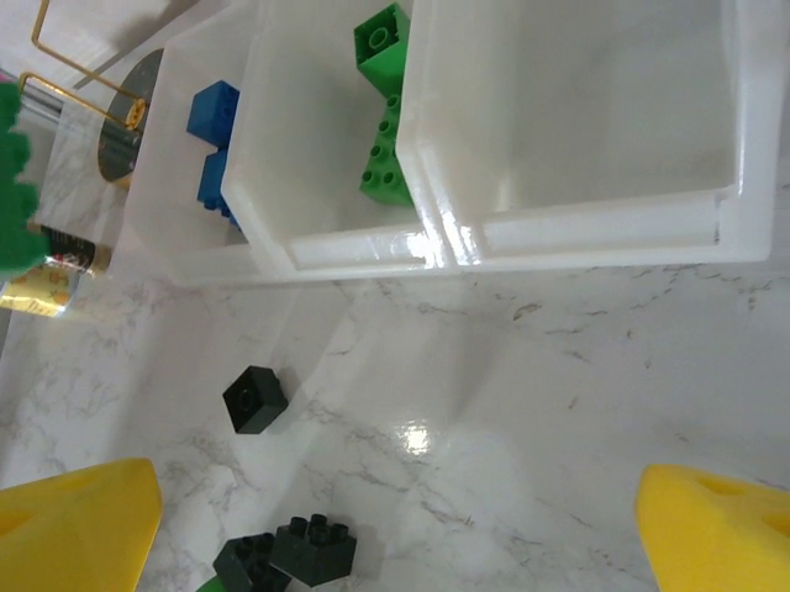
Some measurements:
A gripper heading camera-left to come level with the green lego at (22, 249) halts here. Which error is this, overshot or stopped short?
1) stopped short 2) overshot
1) stopped short
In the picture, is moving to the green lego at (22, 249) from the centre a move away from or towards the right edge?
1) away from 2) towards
1) away from
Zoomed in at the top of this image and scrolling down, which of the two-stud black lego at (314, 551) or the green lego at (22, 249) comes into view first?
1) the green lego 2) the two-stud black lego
1) the green lego
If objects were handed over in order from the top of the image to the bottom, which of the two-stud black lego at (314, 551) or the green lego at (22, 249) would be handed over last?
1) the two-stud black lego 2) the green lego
1) the two-stud black lego
